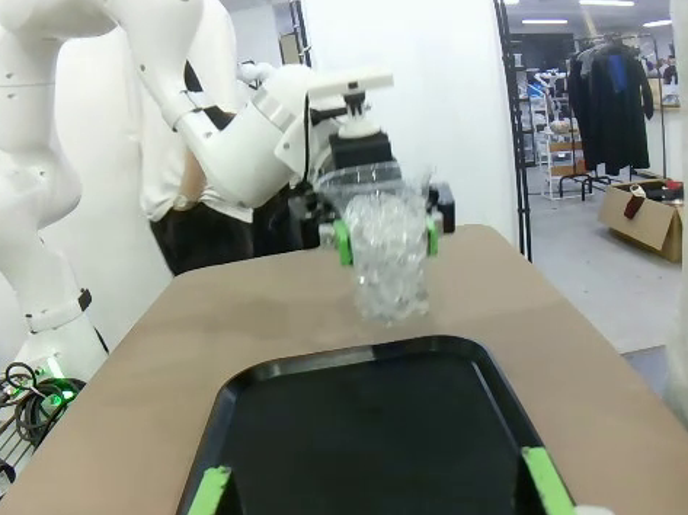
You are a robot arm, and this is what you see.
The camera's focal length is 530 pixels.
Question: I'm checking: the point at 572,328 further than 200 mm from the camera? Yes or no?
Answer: yes

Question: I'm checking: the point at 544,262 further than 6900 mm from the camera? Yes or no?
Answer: no

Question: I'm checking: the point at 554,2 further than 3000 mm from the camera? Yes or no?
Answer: yes

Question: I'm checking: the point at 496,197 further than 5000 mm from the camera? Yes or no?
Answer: no

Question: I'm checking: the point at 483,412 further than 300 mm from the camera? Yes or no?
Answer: yes

